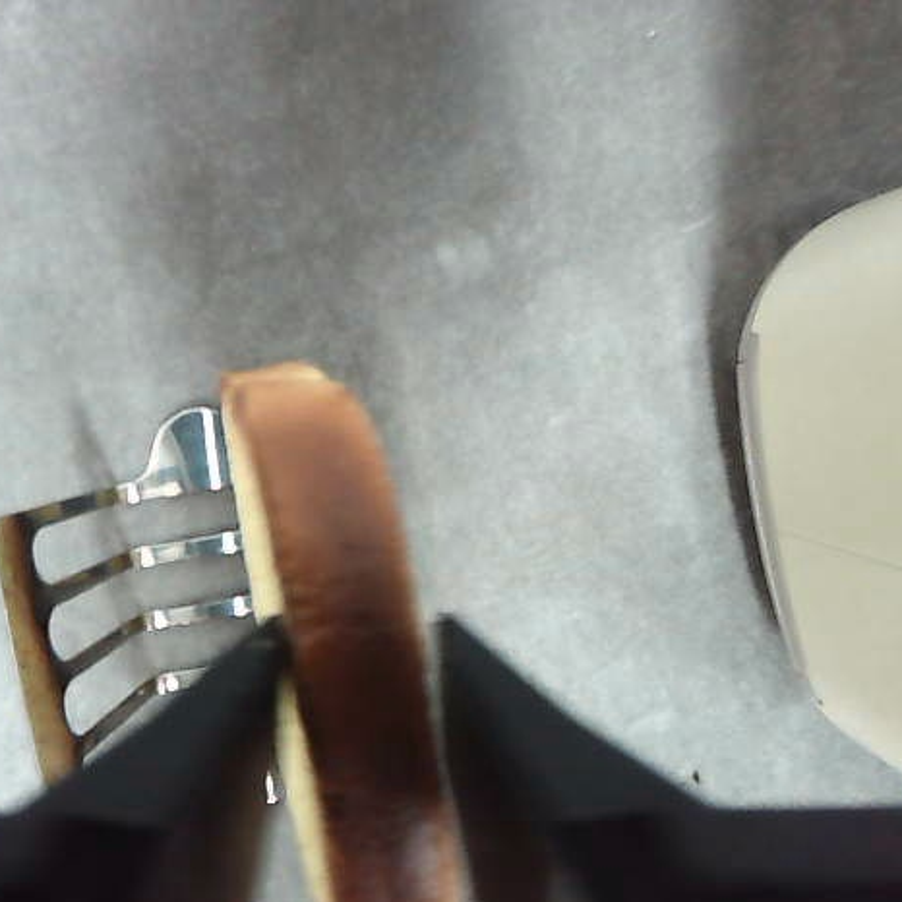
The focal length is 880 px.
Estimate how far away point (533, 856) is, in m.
0.08
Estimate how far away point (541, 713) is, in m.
0.10
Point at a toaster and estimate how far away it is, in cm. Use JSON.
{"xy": [868, 525], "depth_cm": 19.1}
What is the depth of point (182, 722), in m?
0.10
